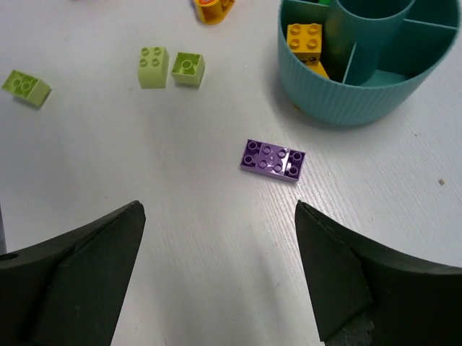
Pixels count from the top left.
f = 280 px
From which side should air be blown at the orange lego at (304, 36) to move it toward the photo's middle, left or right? Right
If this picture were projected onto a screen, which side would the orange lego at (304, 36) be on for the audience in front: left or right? Right
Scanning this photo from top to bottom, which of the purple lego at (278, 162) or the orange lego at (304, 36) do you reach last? The purple lego
